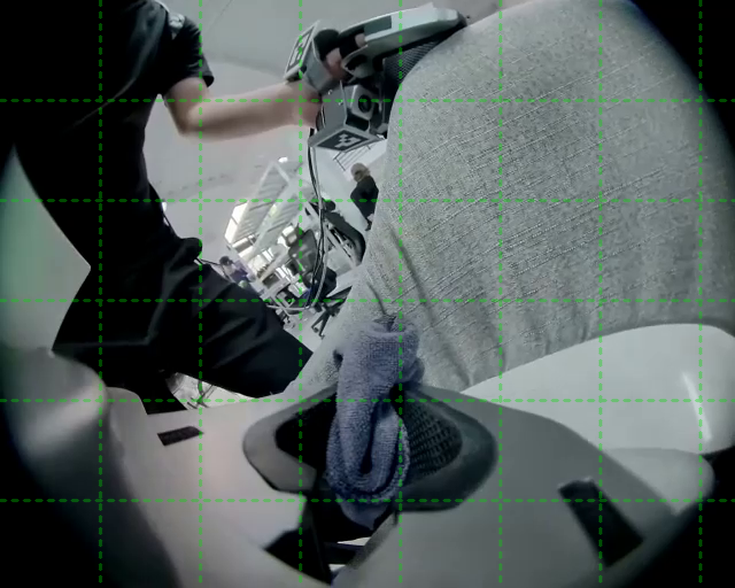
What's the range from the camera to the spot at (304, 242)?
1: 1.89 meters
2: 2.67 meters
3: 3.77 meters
1

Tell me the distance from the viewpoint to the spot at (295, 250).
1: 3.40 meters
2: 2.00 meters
2

